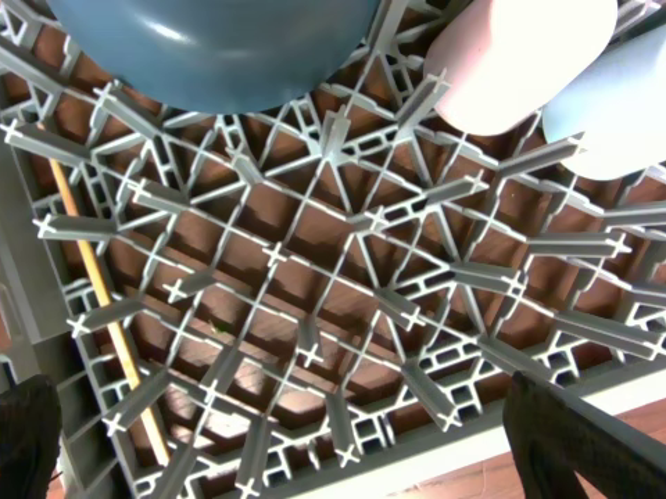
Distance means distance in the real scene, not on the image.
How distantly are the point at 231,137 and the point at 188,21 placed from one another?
0.325 feet

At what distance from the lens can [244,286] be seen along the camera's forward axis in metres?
0.311

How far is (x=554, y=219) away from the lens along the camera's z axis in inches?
12.48

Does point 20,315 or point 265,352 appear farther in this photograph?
point 265,352

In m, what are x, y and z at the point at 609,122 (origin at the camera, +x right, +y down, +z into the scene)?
(0.143, -0.066, 0.249)

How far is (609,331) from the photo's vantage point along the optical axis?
290 millimetres

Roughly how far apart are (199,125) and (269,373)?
0.576 feet

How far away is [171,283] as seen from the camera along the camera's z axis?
306 mm

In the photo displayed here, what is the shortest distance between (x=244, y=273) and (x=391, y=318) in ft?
0.344

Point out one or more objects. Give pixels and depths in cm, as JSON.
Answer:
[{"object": "pink cup", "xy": [518, 63], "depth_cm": 22.0}]

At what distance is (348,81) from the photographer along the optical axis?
303mm

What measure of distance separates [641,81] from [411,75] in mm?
129

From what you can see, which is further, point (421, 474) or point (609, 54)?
point (421, 474)

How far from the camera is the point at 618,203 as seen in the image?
310mm

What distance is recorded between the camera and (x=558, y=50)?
0.711 feet

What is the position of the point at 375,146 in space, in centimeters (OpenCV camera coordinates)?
(2.7, -6.9, 30.6)

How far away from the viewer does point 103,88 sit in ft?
0.979
